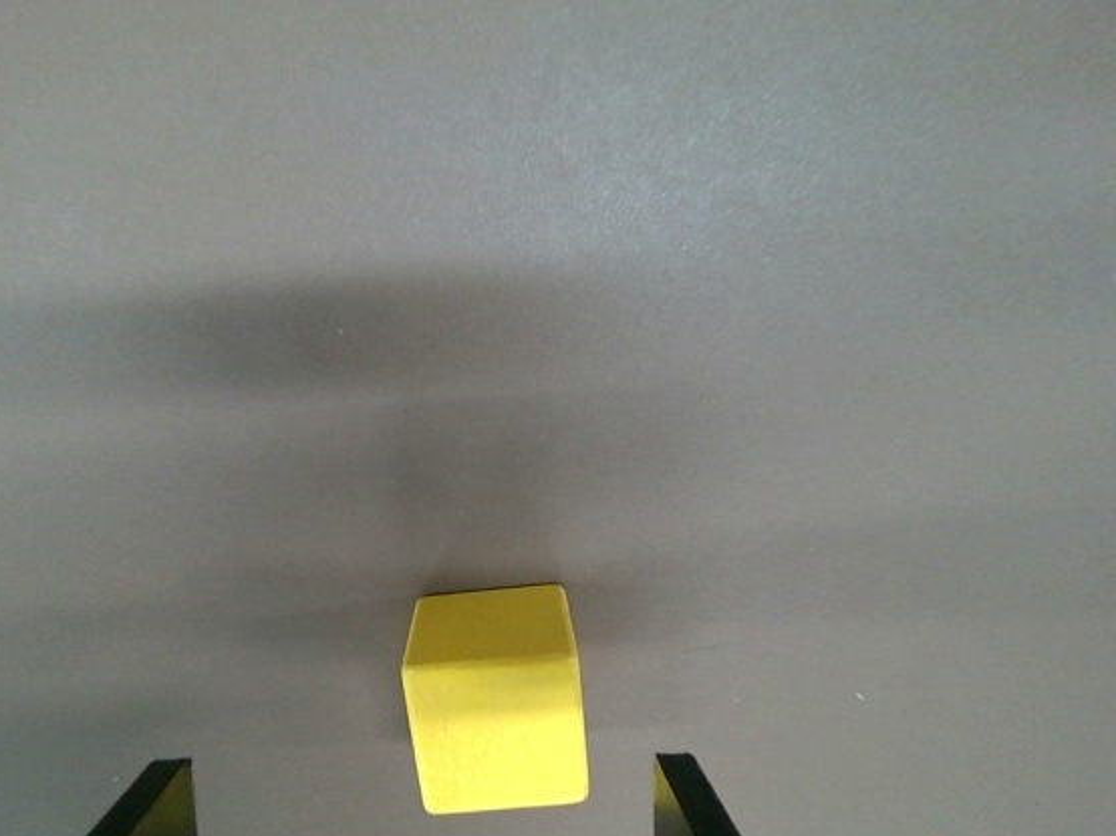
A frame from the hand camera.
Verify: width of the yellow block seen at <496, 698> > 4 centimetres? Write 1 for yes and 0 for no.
1
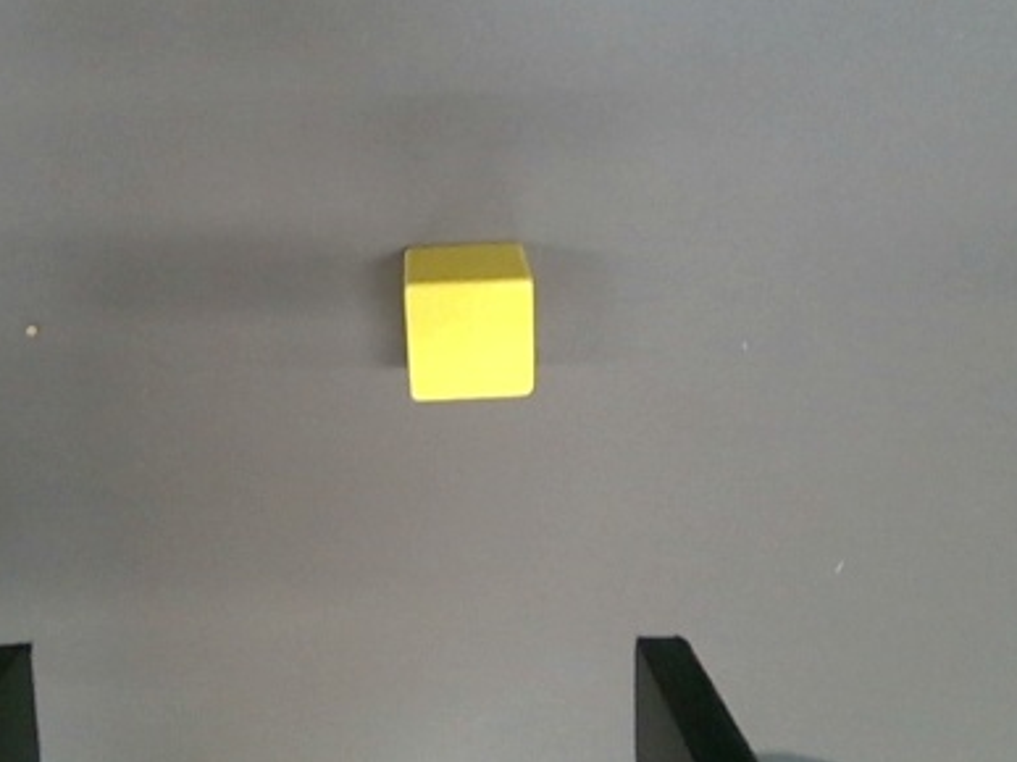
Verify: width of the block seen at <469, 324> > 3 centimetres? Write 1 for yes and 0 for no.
1
